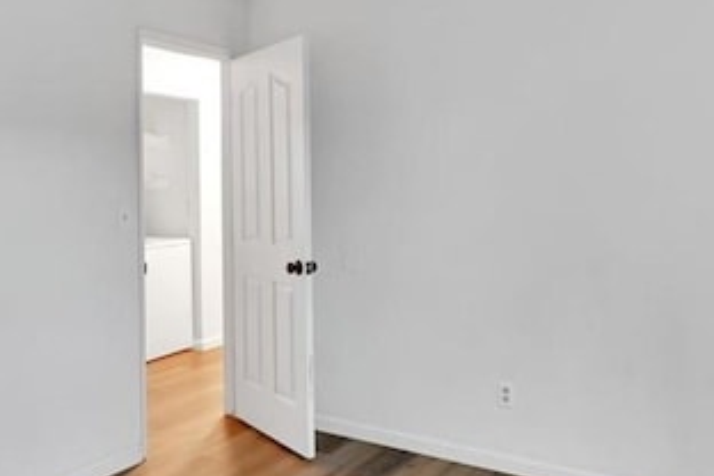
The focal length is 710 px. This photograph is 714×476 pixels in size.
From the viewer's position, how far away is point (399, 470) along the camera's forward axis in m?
3.58

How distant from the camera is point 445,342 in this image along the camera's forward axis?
372 cm

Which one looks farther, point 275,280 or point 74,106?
point 275,280

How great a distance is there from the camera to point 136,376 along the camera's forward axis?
3405 mm

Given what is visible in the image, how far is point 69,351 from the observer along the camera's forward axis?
9.98 ft

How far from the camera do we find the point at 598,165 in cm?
332

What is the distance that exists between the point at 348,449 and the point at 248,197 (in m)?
1.43

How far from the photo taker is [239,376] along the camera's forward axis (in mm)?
4112

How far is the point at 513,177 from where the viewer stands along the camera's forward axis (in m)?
3.49

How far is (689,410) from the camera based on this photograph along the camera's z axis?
3.24m

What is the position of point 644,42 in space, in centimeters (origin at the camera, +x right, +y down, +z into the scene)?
(119, -84, 320)

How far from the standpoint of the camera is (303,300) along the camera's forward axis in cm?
353

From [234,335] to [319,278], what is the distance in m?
0.60

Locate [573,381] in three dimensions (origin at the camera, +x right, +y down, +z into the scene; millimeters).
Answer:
(934, 627, 3452)

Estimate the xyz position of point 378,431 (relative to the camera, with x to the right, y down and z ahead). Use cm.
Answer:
(9, 101, 392)

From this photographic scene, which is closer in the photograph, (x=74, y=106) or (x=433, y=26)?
(x=74, y=106)

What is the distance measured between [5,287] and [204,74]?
10.8ft

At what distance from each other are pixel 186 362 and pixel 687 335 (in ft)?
11.3

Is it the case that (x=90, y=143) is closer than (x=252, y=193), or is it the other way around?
(x=90, y=143)

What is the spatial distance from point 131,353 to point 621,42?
8.62 feet

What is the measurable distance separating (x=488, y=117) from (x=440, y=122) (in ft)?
0.78
